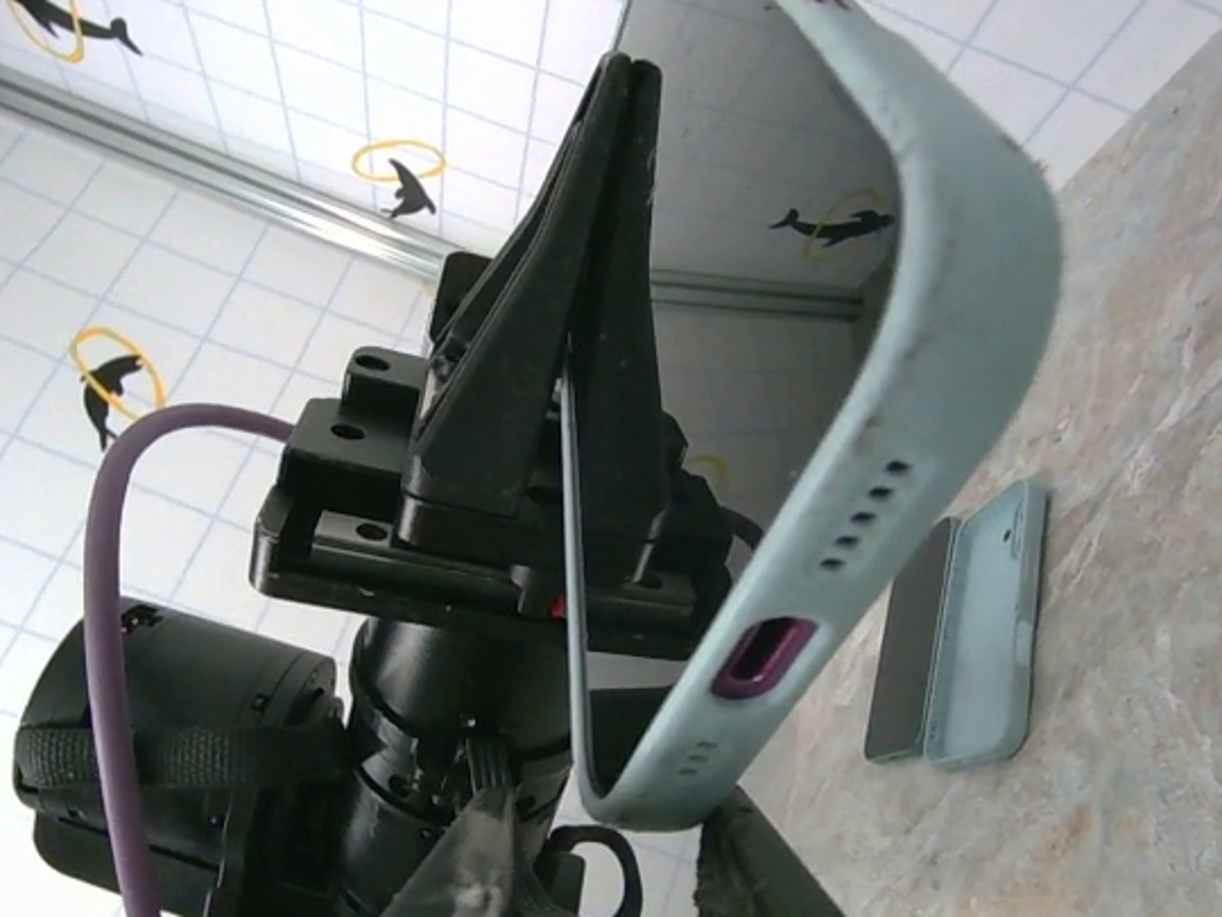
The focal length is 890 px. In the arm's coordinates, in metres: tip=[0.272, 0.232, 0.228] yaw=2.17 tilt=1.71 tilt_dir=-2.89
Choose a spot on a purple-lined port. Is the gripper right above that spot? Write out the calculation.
Purple-lined port: at (766, 653)
Spot straight below the gripper: (609, 832)
Error right in the picture ≈ 0.028 m
Error up in the picture ≈ -0.019 m, ignoring height (the point only appears above the landing spot because of the viewpoint)
Picture right, in the arm's axes = (cos(yaw), sin(yaw)) = (cos(2.17), sin(2.17)) = (-0.564, 0.826)
Picture up, in the arm's axes = (-sin(yaw), cos(yaw)) = (-0.826, -0.564)
Move = error right × picture right + error up × picture up = 0.028 × (-0.564, 0.826) + (-0.019) × (-0.826, -0.564) = (0.000, 0.034) m
Target = tip + move = (0.272, 0.232) + (0.000, 0.034) = (0.272, 0.266) m
Distance to move = √(0.000² + 0.034²) = 0.034 m
Lined up (within 0.02 m)? 0.034 ≥ 0.02, so no
